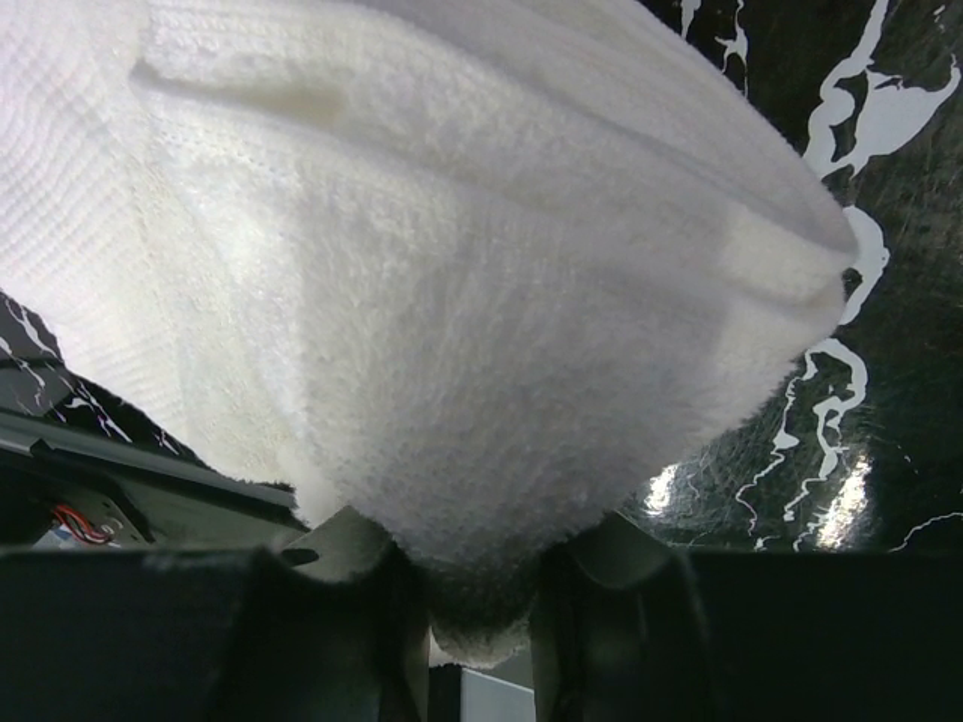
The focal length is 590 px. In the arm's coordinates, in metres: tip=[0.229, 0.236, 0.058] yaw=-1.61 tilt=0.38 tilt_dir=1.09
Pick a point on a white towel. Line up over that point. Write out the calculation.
White towel: at (440, 263)
Going straight down, the gripper lands at: (536, 330)
Error right in the image ≈ 0.005 m, after correcting for the viewing angle (in raw pixels, the point is left of the landing spot)
Error up in the image ≈ 0.068 m
Image right, in the arm's axes = (cos(yaw), sin(yaw)) = (cos(-1.61), sin(-1.61)) = (-0.039, -0.999)
Image up, in the arm's axes = (-sin(yaw), cos(yaw)) = (0.999, -0.039)
Move = error right · image right + error up · image up = 0.005 · (-0.039, -0.999) + 0.068 · (0.999, -0.039) = (0.068, -0.008) m
Target = tip + move = (0.229, 0.236) + (0.068, -0.008) = (0.297, 0.228) m
Distance to move = √(0.068² + (-0.008)²) = 0.068 m
Already lined up (within 0.02 m)? 0.068 ≥ 0.02, so no
